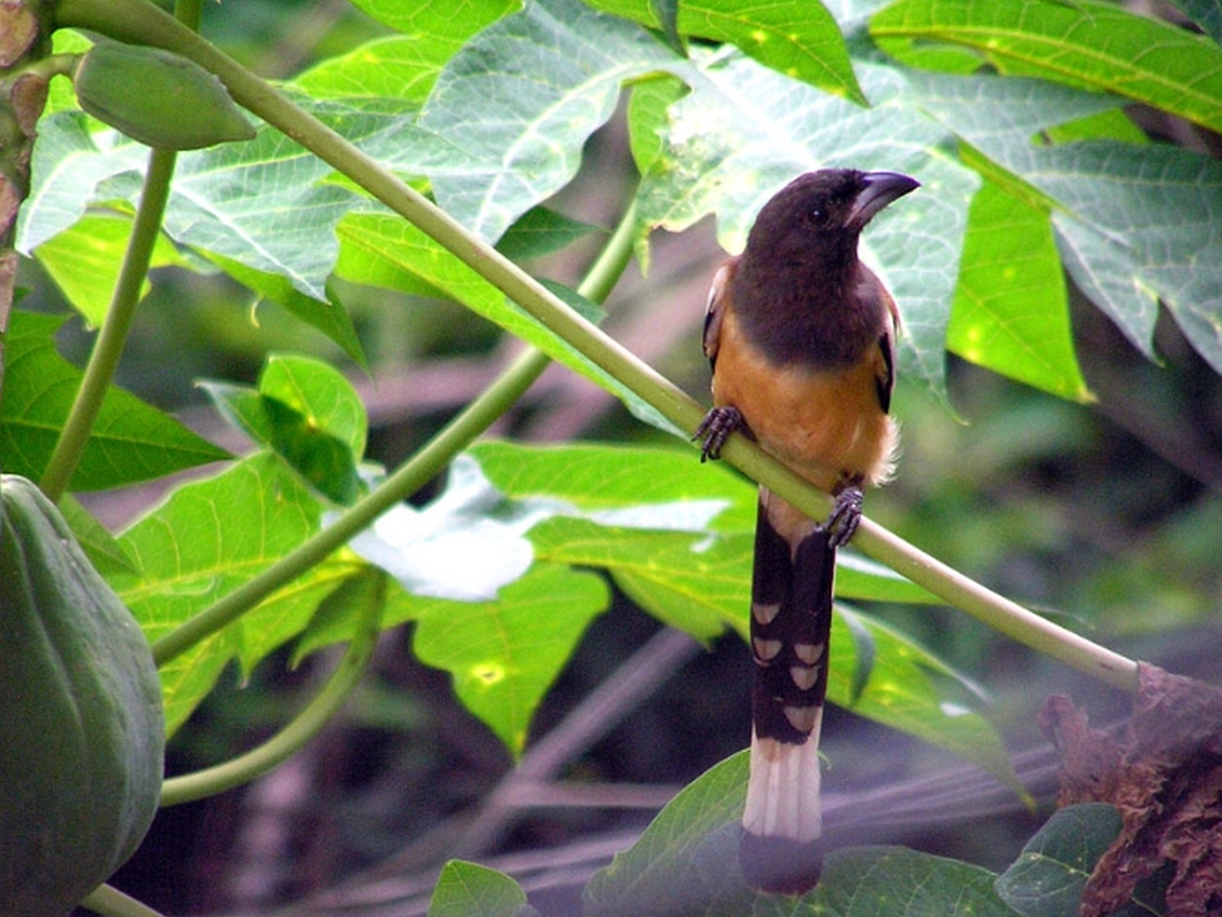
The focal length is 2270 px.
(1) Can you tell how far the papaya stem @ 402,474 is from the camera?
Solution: Around 47.9 inches.
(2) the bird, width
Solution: That'd be about 4.7 inches.
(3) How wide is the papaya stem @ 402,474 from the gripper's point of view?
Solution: Maybe 0.6 inches.
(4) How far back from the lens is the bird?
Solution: Close to 57.3 inches.
